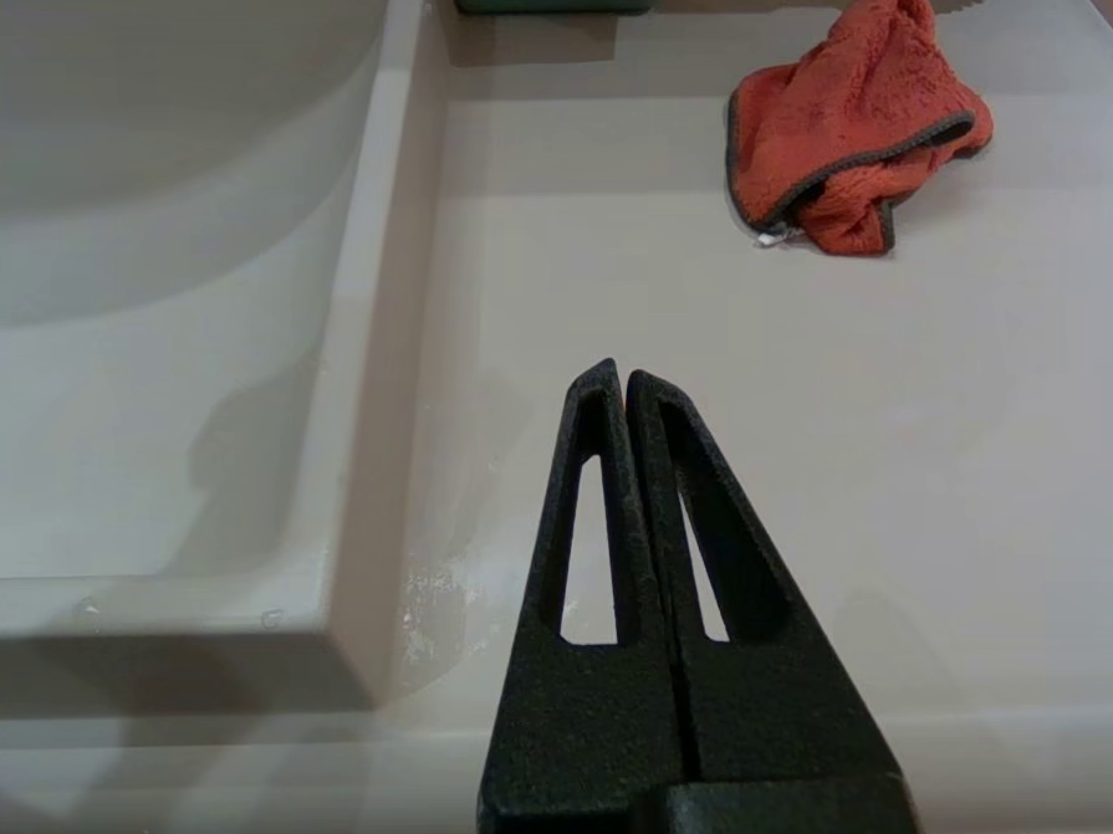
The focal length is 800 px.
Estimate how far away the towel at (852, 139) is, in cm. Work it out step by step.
Actual span ~ 11.4 cm
Endpoints: (740, 218), (953, 68)
Span in the image = sqrt((953 - 740)**2 + (218 - 68)**2) = 261 px
Distance = focal length * actual span / span in the image = 800 * 11.4 / 261 = 34.9 cm
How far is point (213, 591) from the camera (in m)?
0.195
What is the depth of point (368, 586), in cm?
22.6
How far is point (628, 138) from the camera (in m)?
0.386
